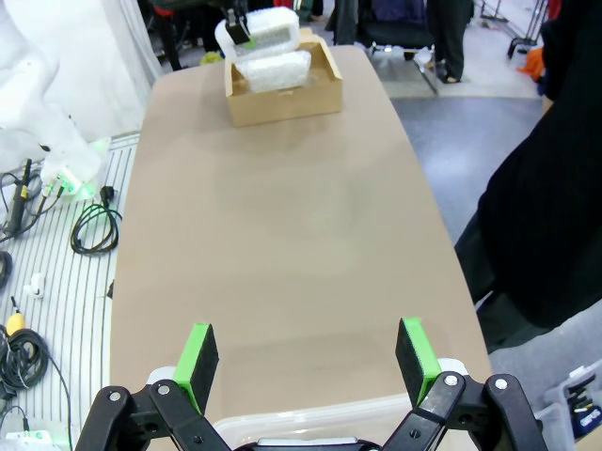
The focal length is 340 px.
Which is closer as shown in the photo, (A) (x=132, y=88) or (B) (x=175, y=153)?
(B) (x=175, y=153)

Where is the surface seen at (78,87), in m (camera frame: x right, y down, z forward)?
(-1.283, -0.835, 1.555)

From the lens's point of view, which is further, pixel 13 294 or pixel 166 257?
pixel 13 294

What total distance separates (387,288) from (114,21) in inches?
73.27

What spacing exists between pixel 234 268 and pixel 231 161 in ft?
0.781

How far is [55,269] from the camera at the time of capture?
2.366 feet

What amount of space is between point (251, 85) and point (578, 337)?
5.988ft

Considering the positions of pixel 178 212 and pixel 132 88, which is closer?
pixel 178 212

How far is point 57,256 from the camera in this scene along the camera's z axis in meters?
0.737

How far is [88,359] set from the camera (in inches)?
23.81

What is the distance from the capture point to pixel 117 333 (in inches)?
19.76

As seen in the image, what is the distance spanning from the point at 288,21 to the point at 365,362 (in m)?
0.594

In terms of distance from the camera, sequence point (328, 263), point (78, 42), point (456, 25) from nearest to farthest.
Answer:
point (328, 263) → point (78, 42) → point (456, 25)

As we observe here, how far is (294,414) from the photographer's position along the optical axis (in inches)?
14.35

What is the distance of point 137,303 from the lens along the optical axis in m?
0.528

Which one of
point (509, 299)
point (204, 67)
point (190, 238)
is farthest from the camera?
point (204, 67)

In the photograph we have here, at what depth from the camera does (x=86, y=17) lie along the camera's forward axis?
123.3cm

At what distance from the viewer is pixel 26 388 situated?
549 mm

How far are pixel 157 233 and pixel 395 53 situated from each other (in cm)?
255.7

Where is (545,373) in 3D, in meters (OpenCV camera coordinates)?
(1.131, 0.654, 1.207)

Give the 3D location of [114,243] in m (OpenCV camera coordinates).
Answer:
(-0.449, 0.027, 0.741)

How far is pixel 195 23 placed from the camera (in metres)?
2.302

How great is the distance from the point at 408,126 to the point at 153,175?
1.710 m
